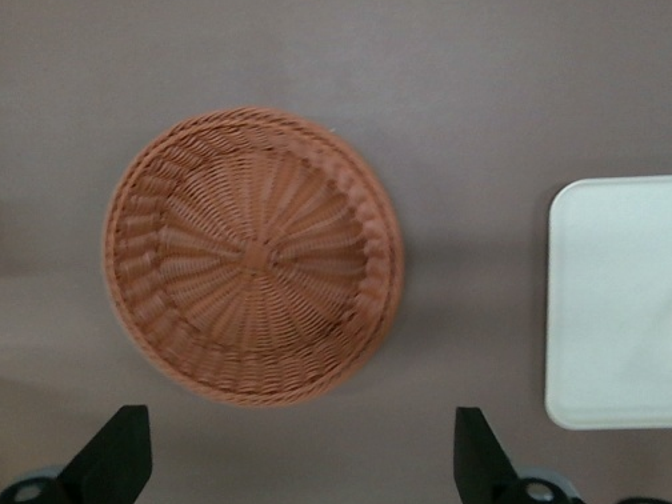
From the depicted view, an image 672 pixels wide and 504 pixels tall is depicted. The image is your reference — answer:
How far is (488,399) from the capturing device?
562 millimetres

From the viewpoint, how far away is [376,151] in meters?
0.52

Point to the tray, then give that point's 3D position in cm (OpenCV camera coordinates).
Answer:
[620,308], at (29.6, 5.9, 53.1)

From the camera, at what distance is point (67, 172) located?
55.2 cm

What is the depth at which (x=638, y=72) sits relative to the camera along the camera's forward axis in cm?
48.9

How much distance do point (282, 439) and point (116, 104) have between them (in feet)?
1.33

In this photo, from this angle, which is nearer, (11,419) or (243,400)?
(243,400)

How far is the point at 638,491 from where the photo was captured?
567mm

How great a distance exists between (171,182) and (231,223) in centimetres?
7.2

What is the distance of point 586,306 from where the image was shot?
0.53 meters

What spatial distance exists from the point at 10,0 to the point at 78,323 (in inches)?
13.48

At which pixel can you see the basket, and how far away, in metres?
[256, 255], 0.538 metres

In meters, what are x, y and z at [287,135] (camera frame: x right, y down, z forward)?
(-0.045, -0.108, 0.478)

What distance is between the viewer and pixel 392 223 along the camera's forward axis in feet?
1.55

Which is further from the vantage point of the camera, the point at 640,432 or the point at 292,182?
the point at 640,432

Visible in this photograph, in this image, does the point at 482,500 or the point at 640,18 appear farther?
the point at 640,18

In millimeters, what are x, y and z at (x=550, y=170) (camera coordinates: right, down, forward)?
(214, -82, 512)

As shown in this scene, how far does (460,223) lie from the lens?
1.735 feet

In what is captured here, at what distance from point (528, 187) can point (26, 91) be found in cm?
52.8
